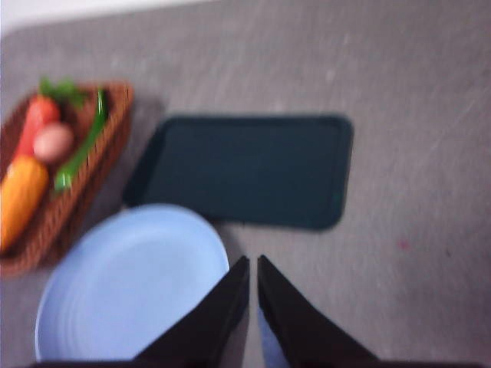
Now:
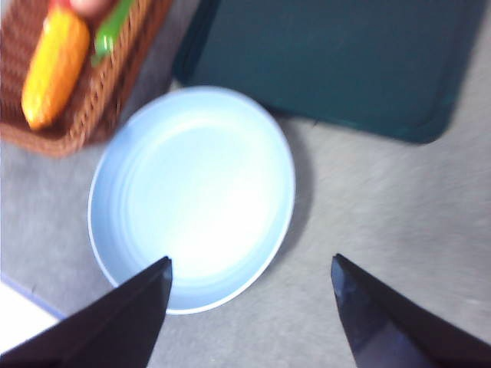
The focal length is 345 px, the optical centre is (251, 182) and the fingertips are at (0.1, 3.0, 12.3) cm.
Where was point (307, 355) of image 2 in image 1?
out of view
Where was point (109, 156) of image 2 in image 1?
[60, 273]
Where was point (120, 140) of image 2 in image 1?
[72, 259]
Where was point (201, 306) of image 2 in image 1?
out of view
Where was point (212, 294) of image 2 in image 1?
out of view
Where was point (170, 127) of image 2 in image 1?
[119, 243]
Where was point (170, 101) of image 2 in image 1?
[120, 221]
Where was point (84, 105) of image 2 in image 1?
[39, 232]
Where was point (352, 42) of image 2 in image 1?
[265, 162]
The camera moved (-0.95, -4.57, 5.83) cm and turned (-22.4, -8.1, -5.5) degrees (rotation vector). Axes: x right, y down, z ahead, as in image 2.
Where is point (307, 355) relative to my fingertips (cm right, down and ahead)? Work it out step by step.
Match in image 1: out of view, so can't triangulate
Estimated depth ≈ 25.9 cm
Right of the camera = (x − centre x) × depth / focal length = (307 − 251) × 25.9 / 345 = 4.2 cm
Down from the camera = (y − centre y) × depth / focal length = (355 − 182) × 25.9 / 345 = 13.0 cm
From the fingertips = (right, down, depth) − fingertips = (4.2, 13.0, 25.9) − (0.1, 3.0, 12.3) = (4.1, 10.0, 13.6) cm
Between the fingers? no
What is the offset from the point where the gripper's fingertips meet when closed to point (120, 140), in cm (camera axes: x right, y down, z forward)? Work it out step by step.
Match in image 1: (72, 259)
Lens distortion: small
With the camera's turn undone = (72, 259) rotated by (22.4, 8.1, 5.5) degrees = (131, 107)
Parallax in y = 107 − 140 = -33 px
Pixels from centre = 107 − 182 = -75 px
Depth = (focal length × move down − pixels from centre × move ahead) / parallax = (345 × (-4.57) − (-75) × 5.83) / (-33) = (-1576.65 − (-437.25)) / (-33) = -1139.4 / (-33) = 34.5 cm
Right of the camera = (x − centre x) × depth / focal length = (120 − 251) × 34.5 / 345 = -13.1 cm
Down from the camera = (y − centre y) × depth / focal length = (140 − 182) × 34.5 / 345 = -4.2 cm
From the fingertips = (right, down, depth) − fingertips = (-13.1, -4.2, 34.5) − (0.1, 3.0, 12.3) = (-13.2, -7.2, 22.2) cm
Between the fingers? no
